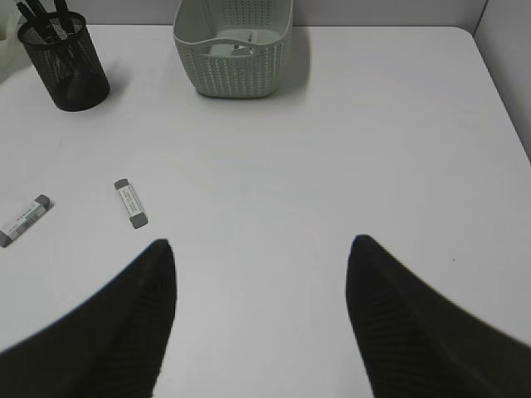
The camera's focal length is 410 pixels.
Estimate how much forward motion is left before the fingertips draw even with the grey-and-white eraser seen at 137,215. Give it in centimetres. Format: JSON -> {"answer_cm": 27.6}
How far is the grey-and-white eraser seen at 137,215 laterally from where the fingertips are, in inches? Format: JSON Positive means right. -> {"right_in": -5.0}
